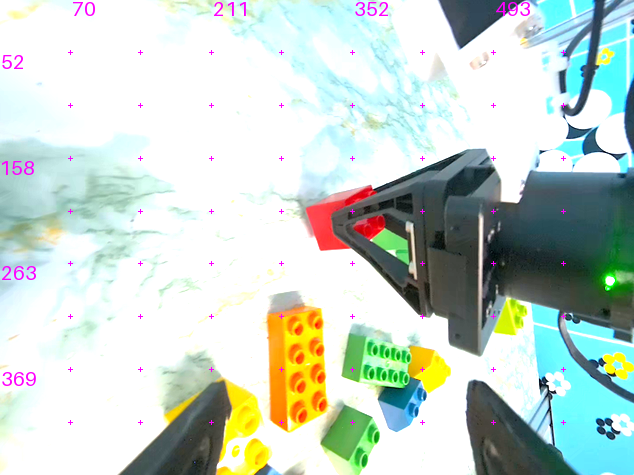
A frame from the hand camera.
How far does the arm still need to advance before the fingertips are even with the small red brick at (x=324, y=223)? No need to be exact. 126 mm
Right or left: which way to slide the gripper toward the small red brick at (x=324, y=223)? Left
